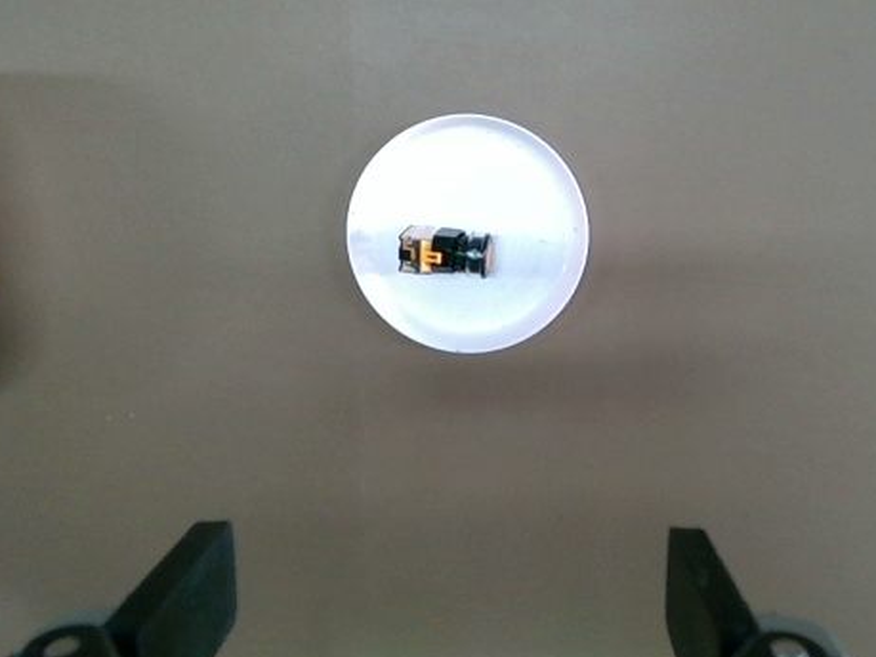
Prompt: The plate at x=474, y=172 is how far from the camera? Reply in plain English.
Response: Seen from the camera, the plate at x=474, y=172 lies at a depth of 0.572 m.

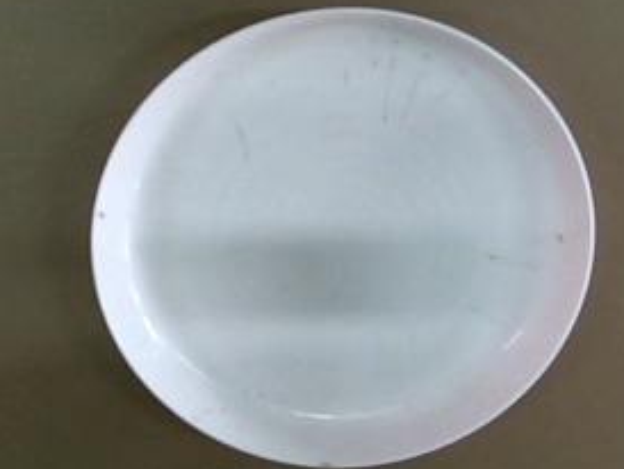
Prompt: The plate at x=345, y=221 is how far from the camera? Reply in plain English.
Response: Seen from the camera, the plate at x=345, y=221 lies at a depth of 0.337 m.

